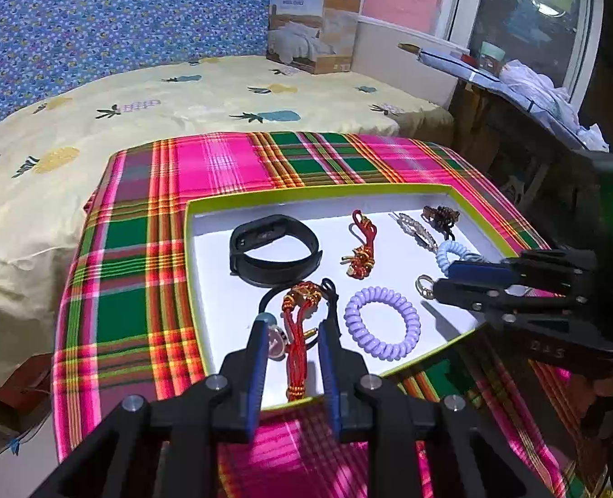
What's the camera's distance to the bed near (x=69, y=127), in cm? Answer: 49.0
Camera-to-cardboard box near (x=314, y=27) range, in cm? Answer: 102.4
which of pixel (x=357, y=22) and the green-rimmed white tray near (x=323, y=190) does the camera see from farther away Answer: pixel (x=357, y=22)
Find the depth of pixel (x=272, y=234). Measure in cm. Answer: 21.0
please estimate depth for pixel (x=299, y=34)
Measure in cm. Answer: 110.0
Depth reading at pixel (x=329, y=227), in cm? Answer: 23.9
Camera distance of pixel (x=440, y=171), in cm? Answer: 38.6
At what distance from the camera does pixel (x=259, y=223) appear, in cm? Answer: 20.1
